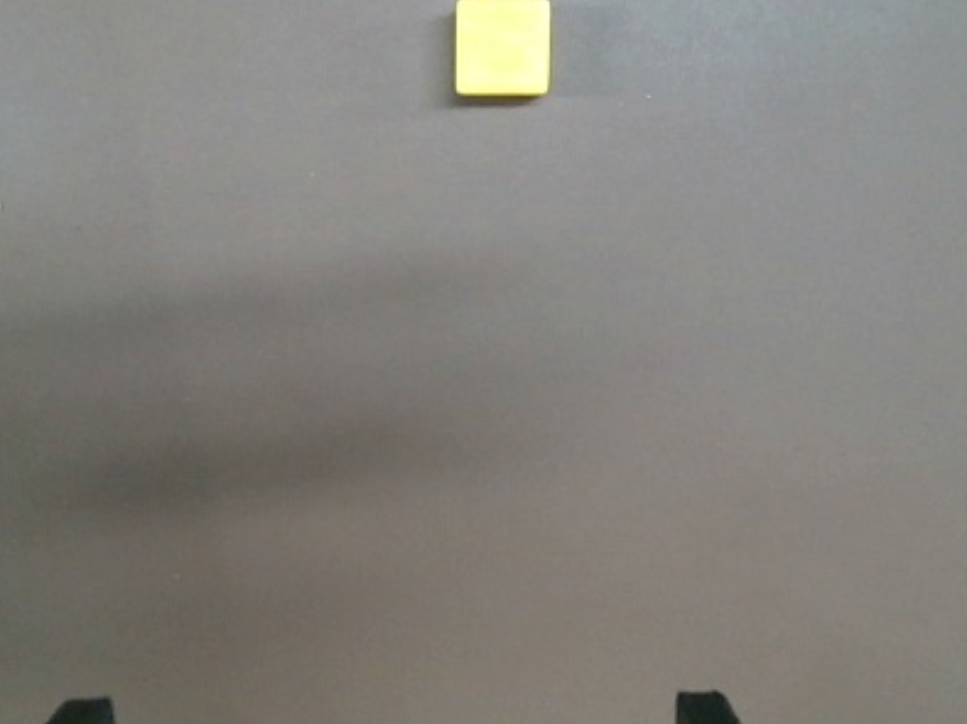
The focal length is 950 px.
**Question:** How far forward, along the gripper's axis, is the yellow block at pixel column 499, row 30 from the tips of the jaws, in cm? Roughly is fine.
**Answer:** 37

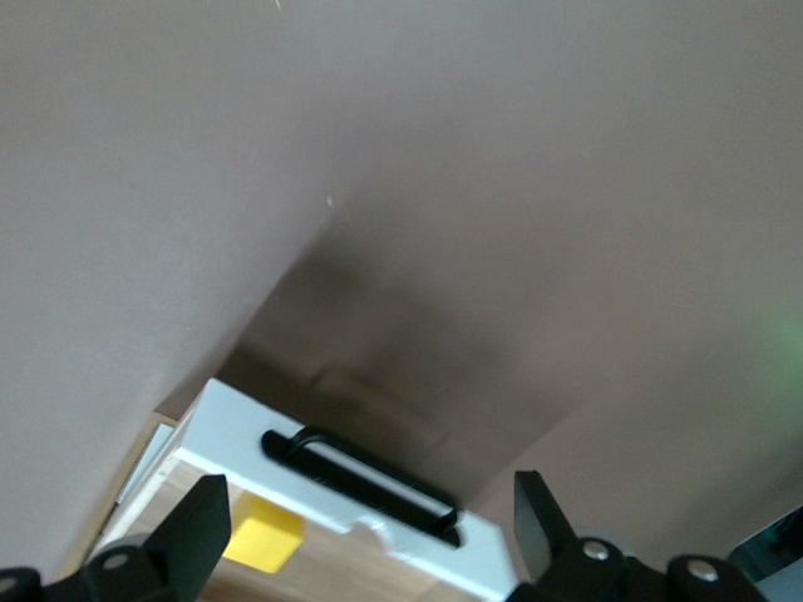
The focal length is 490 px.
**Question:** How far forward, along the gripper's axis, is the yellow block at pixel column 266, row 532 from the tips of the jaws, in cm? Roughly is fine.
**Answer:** 21

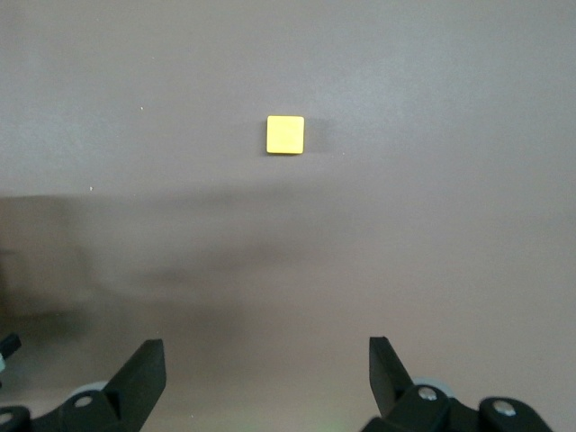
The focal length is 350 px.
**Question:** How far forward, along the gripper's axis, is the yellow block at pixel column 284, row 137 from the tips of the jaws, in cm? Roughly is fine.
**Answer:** 33

